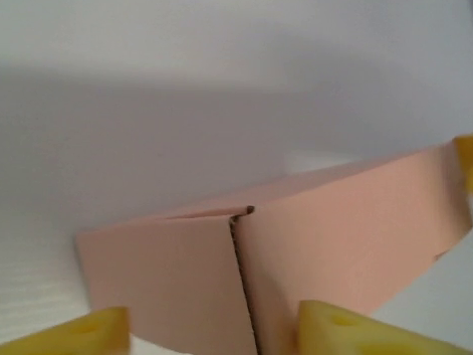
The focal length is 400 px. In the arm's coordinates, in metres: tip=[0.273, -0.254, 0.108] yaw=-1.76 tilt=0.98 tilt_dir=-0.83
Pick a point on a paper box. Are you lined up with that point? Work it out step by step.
Paper box: at (213, 276)
Where the gripper would land if lowered vertically: (58, 308)
Offset right in the image ≈ 0.003 m
Offset up in the image ≈ 0.012 m
Image right, in the arm's axes = (cos(yaw), sin(yaw)) = (cos(-1.76), sin(-1.76)) = (-0.188, -0.982)
Image up, in the arm's axes = (-sin(yaw), cos(yaw)) = (0.982, -0.188)
Move = offset right * image right + offset up * image up = 0.003 * (-0.188, -0.982) + 0.012 * (0.982, -0.188) = (0.011, -0.005) m
Target = tip + move = (0.273, -0.254) + (0.011, -0.005) = (0.284, -0.259) m
Distance to move = sqrt(0.011^2 + (-0.005)^2) = 0.012 m
Lined up (within 0.02 m)? 0.012 < 0.02, so yes
